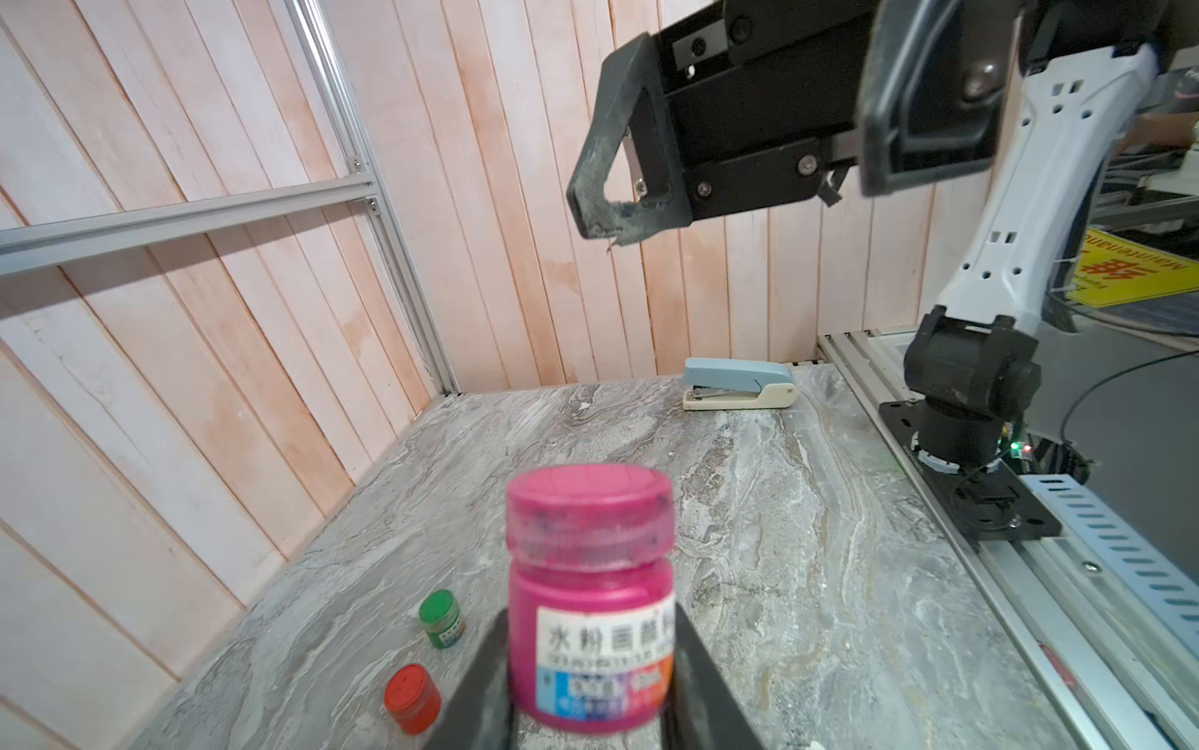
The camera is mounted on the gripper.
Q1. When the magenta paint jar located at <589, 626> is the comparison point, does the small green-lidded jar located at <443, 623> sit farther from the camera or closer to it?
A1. farther

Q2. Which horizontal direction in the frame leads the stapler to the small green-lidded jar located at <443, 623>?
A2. left

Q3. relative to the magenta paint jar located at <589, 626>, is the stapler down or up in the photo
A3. up

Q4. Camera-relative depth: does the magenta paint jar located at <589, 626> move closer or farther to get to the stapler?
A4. farther

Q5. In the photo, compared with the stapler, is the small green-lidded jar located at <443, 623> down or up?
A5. down

